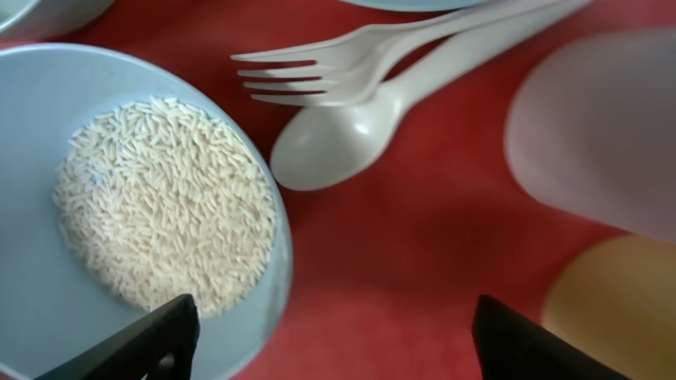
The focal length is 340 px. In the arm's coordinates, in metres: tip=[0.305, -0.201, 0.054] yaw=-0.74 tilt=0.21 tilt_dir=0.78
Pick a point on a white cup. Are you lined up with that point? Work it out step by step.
White cup: pixel (34, 19)
Where the gripper would land: (335, 231)
Gap right in the image ≈ -0.085 m
Gap up in the image ≈ 0.080 m
Image right, in the arm's axes = (cos(yaw), sin(yaw)) = (cos(-0.74), sin(-0.74)) = (0.738, -0.674)
Image up, in the arm's axes = (-sin(yaw), cos(yaw)) = (0.674, 0.738)
Move = gap right * image right + gap up * image up = -0.085 * (0.738, -0.674) + 0.080 * (0.674, 0.738) = (-0.009, 0.116) m
Target = tip + move = (0.305, -0.201) + (-0.009, 0.116) = (0.296, -0.085) m
Distance to move = sqrt((-0.009)^2 + 0.116^2) = 0.116 m
Lined up (within 0.02 m)? 0.116 >= 0.02, so no
